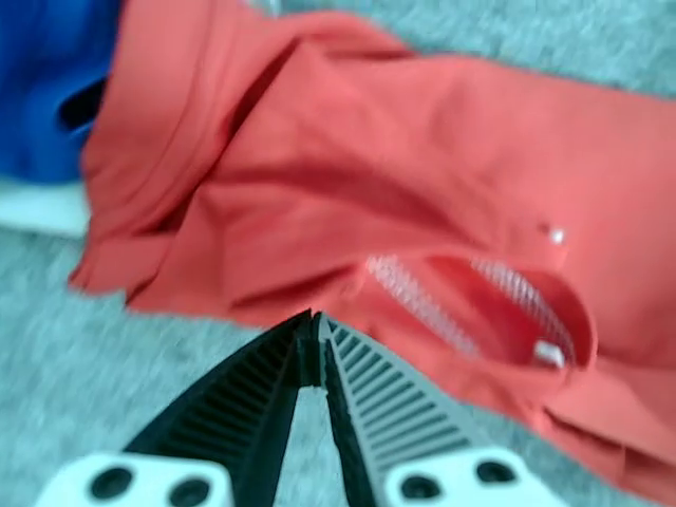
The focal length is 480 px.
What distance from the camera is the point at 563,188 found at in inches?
6.34

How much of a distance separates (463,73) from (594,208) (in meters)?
0.063

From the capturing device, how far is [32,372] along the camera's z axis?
0.169 meters

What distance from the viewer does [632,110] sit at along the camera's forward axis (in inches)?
6.23

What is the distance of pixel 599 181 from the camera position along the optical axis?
0.161m

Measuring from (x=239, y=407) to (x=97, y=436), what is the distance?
11.1cm

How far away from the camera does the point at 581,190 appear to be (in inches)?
6.34

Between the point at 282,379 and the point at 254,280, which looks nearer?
the point at 282,379

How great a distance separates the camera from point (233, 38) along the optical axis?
5.62 inches

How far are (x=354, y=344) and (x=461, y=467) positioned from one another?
41mm

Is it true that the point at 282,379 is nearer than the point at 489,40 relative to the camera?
Yes

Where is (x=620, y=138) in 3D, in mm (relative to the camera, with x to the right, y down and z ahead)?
(96, -36, 159)

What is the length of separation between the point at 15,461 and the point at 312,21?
18.4 cm

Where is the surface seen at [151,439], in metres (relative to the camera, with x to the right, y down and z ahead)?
(-0.029, 0.032, 0.080)

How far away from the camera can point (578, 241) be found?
163 millimetres

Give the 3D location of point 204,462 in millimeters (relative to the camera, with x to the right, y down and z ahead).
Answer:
(-20, 35, 79)

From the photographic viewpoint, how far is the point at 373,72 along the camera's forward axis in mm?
153

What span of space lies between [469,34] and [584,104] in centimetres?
4.4

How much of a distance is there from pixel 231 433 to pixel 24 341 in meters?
0.120

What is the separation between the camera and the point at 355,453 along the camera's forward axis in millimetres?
84

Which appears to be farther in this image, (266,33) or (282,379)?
(266,33)
